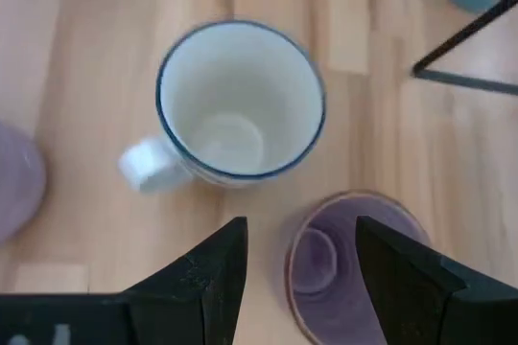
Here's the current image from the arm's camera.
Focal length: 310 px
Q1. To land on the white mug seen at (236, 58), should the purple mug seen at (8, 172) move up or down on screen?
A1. Up.

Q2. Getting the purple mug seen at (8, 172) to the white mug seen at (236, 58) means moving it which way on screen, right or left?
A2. Right.

